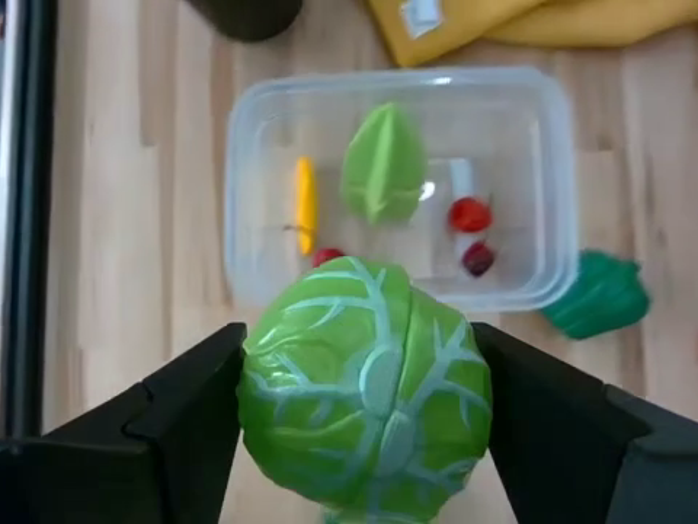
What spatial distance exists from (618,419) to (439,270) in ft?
0.817

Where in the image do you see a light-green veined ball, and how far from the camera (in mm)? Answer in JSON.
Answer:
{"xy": [362, 370], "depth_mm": 82}

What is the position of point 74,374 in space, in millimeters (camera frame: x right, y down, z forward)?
(-195, 80, 322)

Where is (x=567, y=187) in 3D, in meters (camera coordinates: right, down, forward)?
(0.108, -0.037, 0.238)

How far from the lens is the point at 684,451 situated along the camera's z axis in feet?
0.176

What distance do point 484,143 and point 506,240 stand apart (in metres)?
0.068

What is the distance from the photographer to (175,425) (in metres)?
0.061

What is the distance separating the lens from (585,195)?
0.322m

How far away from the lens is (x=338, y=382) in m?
0.081

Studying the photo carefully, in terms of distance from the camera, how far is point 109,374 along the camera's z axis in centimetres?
32.0

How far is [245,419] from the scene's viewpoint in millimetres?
87

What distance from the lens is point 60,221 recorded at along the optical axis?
334 millimetres

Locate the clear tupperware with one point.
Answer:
(243, 139)

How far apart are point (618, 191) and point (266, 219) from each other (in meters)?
0.236

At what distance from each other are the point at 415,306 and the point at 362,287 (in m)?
0.011

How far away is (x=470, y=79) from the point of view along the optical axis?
0.802 feet

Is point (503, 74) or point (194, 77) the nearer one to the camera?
point (503, 74)

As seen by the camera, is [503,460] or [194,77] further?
[194,77]

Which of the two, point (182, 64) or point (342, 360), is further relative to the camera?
point (182, 64)
